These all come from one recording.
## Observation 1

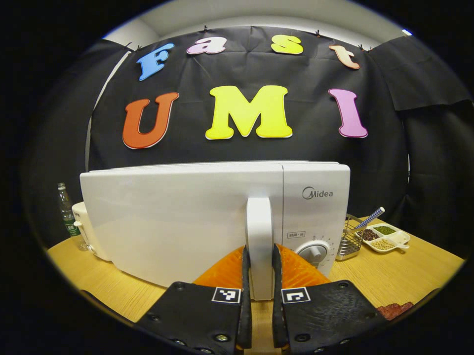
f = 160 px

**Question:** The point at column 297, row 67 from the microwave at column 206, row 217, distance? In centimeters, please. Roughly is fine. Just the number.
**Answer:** 80

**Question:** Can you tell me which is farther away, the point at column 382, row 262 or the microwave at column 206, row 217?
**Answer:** point at column 382, row 262

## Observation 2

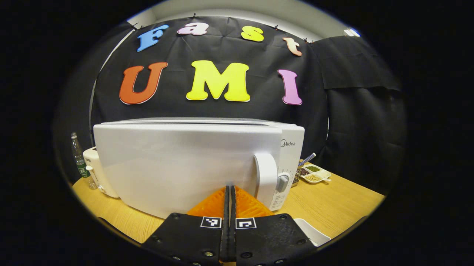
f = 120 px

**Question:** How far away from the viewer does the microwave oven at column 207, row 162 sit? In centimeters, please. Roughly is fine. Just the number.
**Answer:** 14

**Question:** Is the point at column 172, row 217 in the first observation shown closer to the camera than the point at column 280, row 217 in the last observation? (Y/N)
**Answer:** N

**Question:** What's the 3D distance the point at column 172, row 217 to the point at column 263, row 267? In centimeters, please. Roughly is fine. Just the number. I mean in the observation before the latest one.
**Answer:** 10

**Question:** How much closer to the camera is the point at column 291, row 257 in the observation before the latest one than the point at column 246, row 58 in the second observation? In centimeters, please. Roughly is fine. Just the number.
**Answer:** 47

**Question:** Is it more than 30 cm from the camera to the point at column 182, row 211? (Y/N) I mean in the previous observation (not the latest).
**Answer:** N

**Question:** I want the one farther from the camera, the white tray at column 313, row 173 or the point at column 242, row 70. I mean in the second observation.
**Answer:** point at column 242, row 70

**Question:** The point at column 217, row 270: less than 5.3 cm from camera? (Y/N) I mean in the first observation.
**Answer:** N

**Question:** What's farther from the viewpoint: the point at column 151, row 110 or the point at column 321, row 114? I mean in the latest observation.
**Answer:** point at column 321, row 114

